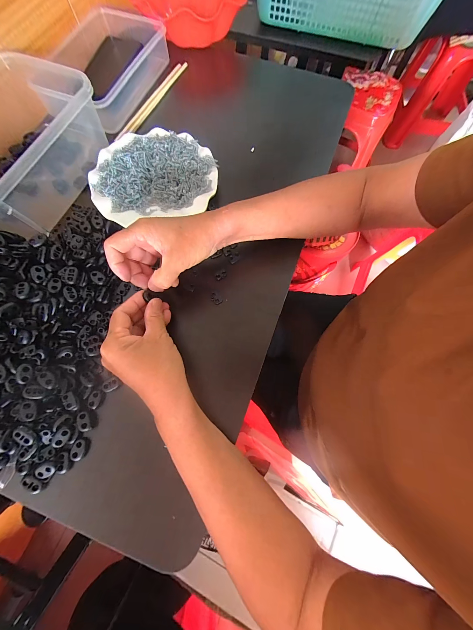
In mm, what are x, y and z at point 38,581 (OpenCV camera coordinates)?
(-291, 393, 350)

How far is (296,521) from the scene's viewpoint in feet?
0.764

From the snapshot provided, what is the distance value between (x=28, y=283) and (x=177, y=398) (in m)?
0.227

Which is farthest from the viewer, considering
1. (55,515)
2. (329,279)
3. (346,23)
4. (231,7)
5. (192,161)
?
(329,279)

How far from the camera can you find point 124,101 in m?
0.496

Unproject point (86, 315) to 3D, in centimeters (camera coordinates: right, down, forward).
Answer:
(-18.8, 0.1, 29.7)

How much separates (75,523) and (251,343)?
0.262m

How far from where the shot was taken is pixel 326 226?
314mm

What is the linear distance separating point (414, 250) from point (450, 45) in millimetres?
1518

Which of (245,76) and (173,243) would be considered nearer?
(173,243)

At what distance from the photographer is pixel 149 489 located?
9.99 inches

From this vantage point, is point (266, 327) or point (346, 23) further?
point (346, 23)

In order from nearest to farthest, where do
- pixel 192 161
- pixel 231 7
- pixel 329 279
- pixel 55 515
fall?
pixel 55 515 → pixel 192 161 → pixel 231 7 → pixel 329 279

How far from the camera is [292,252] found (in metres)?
0.338

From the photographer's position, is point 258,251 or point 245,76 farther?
point 245,76

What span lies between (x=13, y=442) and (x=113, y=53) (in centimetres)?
73.2

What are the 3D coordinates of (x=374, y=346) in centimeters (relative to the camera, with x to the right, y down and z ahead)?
(16.1, 3.7, 27.7)

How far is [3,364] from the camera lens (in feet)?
0.813

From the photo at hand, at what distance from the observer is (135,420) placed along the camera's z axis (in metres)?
0.288

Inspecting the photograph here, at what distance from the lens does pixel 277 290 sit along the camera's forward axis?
0.322 metres

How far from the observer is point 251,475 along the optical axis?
0.766 ft

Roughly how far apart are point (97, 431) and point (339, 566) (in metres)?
0.276

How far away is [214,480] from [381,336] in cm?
22.8
